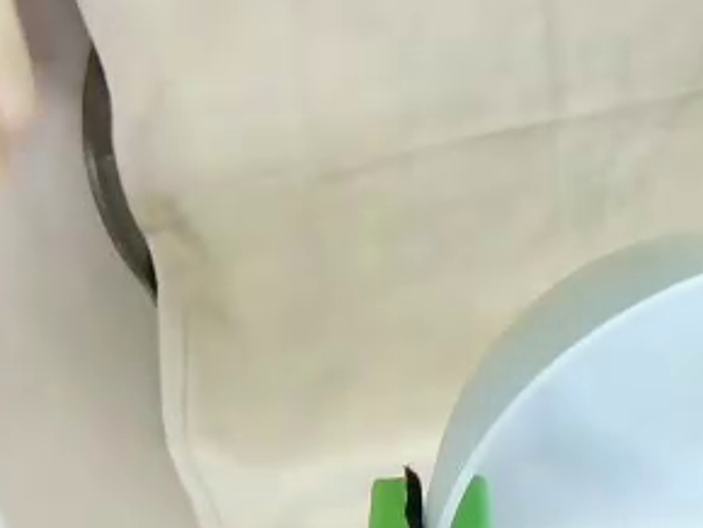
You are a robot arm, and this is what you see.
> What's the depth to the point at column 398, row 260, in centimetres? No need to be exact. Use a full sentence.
From where the picture was taken, the point at column 398, row 260 is about 38 centimetres away.
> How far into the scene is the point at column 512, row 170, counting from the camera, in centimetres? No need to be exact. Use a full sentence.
Looking through the camera, the point at column 512, row 170 is about 38 centimetres away.
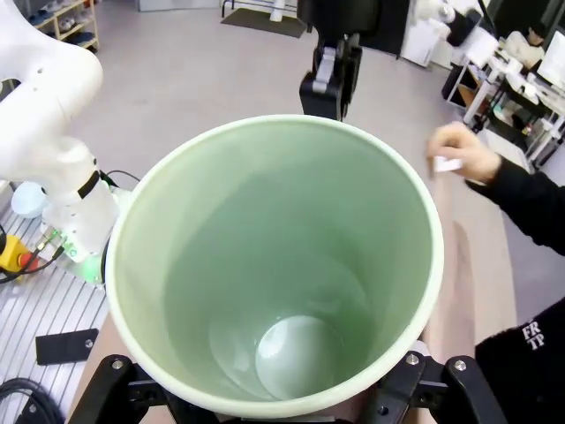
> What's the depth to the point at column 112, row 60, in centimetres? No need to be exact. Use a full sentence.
From where the picture was taken, the point at column 112, row 60 is about 231 centimetres away.
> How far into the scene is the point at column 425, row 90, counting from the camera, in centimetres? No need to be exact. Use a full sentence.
Looking through the camera, the point at column 425, row 90 is about 270 centimetres away.
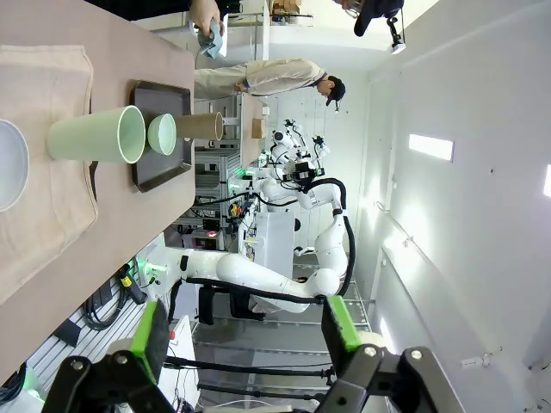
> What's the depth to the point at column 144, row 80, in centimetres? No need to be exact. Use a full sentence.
From where the picture was taken, the point at column 144, row 80 is about 69 centimetres away.
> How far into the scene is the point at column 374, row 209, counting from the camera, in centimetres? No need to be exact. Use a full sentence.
Looking through the camera, the point at column 374, row 209 is about 457 centimetres away.
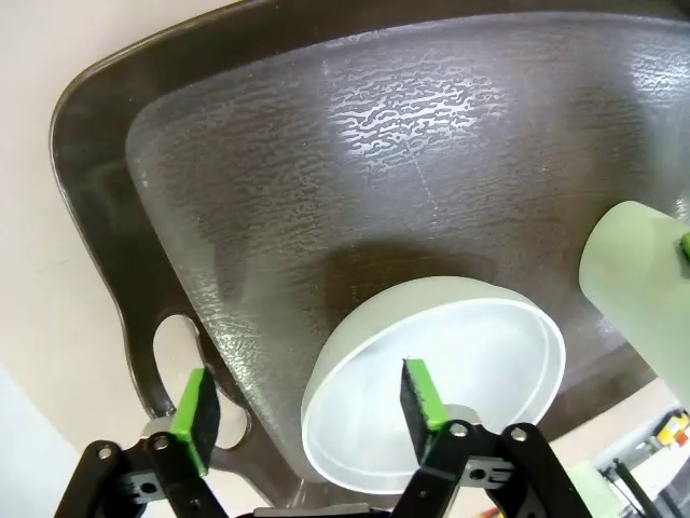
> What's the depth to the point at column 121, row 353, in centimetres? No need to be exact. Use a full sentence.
From where the picture was taken, the point at column 121, row 353 is about 18 centimetres away.
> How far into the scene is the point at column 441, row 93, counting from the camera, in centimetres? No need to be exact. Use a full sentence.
Looking through the camera, the point at column 441, row 93 is about 14 centimetres away.
